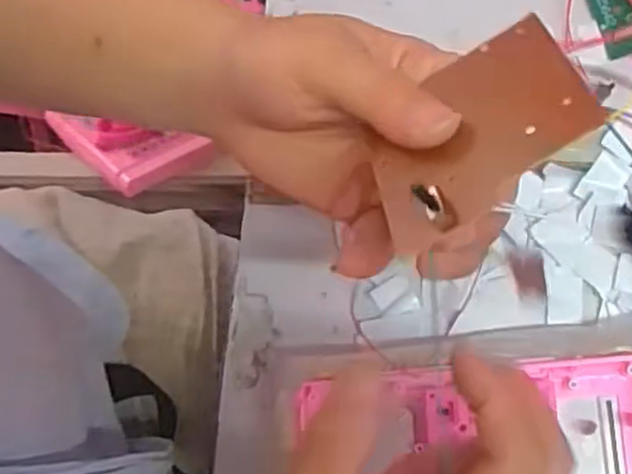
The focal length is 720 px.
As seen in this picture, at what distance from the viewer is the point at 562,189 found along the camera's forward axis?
372 mm

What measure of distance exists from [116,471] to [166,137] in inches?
16.53

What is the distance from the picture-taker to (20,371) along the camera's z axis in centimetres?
31.1

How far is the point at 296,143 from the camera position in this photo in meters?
0.29

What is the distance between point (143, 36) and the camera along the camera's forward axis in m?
0.31

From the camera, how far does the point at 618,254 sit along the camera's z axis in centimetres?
36.2

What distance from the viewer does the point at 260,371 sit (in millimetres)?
389

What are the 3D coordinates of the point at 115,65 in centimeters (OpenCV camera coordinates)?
(-7.9, -7.2, 32.4)

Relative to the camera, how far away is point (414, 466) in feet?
0.82

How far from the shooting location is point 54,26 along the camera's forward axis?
339 millimetres

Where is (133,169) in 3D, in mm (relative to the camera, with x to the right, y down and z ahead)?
(-151, -60, 681)

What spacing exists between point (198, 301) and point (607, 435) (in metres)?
0.25

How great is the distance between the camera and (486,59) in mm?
241

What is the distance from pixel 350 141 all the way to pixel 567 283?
0.16 metres

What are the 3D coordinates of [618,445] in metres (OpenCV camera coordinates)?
(0.141, 0.098, 0.316)
